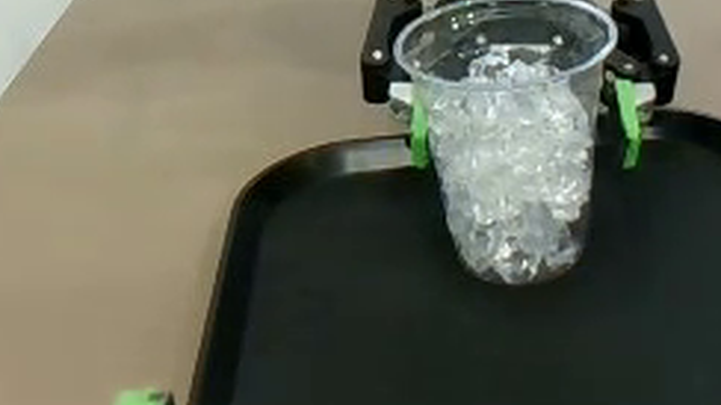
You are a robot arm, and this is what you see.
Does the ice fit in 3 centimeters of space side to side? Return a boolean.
False
